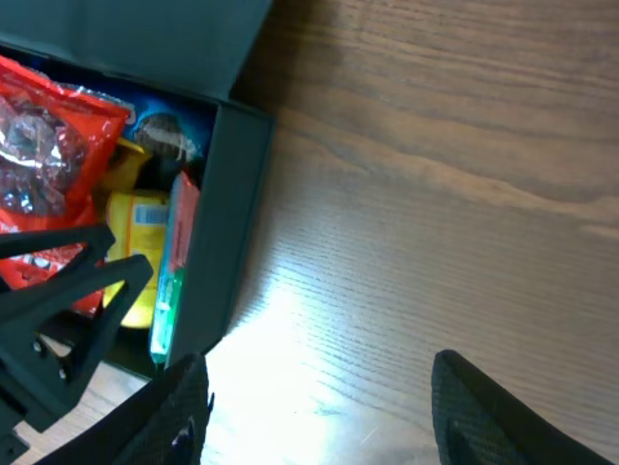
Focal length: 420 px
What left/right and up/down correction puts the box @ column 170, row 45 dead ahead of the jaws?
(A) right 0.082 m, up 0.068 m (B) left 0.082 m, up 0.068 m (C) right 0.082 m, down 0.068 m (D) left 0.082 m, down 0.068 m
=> B
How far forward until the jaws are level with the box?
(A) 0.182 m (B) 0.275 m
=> A
